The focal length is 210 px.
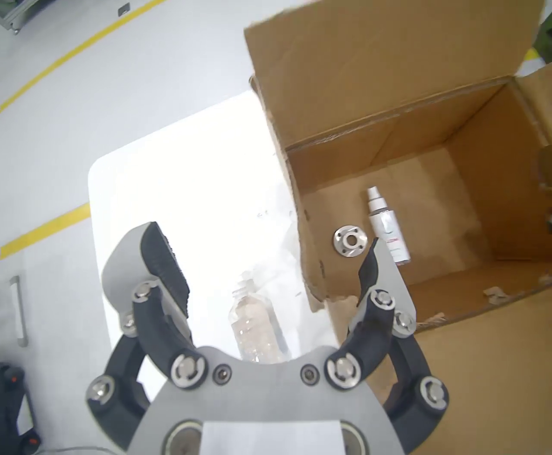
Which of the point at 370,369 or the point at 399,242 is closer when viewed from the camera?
the point at 370,369

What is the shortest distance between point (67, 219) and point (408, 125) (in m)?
1.81

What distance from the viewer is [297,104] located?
21.4cm

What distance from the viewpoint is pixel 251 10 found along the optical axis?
51.01 inches

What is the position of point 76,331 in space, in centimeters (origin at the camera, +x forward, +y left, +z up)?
(114.9, 115.1, -60.7)

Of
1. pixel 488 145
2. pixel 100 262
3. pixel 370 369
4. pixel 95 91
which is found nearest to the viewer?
pixel 370 369

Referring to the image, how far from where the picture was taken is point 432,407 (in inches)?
2.45

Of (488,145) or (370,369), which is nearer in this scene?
(370,369)

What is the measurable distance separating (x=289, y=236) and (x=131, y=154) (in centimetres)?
44.9

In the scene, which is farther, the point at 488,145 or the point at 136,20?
the point at 136,20

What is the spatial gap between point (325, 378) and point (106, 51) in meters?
2.42

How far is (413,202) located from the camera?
36.9 cm

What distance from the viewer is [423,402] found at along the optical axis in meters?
0.06

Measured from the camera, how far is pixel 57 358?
1149 millimetres

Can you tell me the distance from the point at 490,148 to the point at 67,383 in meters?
2.05

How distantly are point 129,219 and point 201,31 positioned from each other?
1609 mm

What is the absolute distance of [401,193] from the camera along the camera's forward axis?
374mm

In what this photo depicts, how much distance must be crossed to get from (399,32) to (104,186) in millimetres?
629

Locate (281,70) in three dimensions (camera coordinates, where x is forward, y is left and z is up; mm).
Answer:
(181, -11, 143)

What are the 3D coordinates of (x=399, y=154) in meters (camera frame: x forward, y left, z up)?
(0.373, -0.241, 0.140)

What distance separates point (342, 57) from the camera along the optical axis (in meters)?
0.18

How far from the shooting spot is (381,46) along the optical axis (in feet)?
0.59

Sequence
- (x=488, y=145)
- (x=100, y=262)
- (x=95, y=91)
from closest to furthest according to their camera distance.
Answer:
(x=488, y=145) < (x=100, y=262) < (x=95, y=91)
